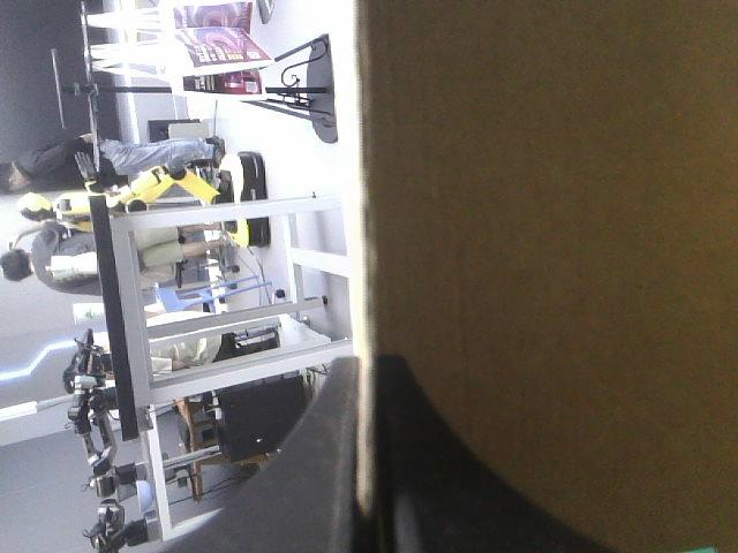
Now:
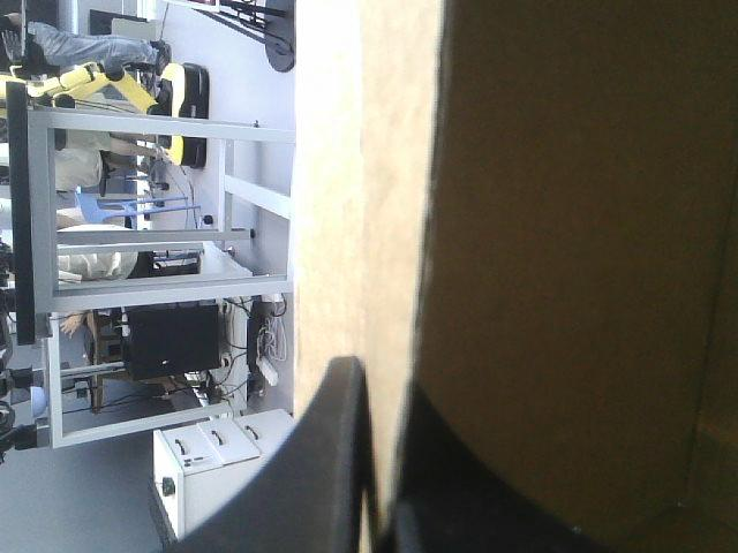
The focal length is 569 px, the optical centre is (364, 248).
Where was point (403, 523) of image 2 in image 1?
on the gripper
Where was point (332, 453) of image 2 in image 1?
on the gripper
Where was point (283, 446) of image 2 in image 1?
on the gripper
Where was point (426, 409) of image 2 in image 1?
on the gripper
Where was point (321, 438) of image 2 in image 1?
on the gripper
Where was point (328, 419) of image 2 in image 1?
on the gripper
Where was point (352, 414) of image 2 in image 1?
on the gripper
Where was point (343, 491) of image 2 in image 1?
on the gripper
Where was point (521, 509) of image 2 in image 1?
on the gripper
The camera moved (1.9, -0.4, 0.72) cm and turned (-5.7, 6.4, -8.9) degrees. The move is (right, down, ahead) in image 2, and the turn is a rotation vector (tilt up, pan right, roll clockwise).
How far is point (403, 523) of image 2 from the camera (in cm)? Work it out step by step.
Same point in image 1: it moves with the camera, so can't triangulate
Estimated depth ≈ 6.4 cm
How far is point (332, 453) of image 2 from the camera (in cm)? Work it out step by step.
Same point in image 1: it moves with the camera, so can't triangulate
Estimated depth ≈ 8.1 cm
